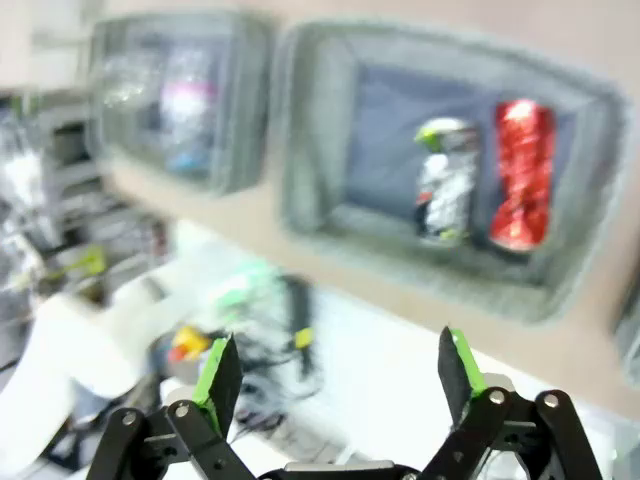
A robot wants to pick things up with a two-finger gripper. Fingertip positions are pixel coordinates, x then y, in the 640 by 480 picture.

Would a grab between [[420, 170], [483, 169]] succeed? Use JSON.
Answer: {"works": true}

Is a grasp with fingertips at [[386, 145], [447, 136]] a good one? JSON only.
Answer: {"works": false, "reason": "finger_hits_object"}

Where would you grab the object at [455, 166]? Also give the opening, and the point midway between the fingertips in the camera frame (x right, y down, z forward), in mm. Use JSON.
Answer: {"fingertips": [[415, 174], [486, 182]], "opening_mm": 69, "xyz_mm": [125, -67, 325]}

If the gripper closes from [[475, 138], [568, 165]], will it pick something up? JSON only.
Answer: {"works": true}

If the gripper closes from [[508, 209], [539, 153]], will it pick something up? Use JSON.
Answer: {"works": false, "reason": "too_narrow"}

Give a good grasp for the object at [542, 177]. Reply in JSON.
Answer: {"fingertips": [[487, 169], [559, 174]]}

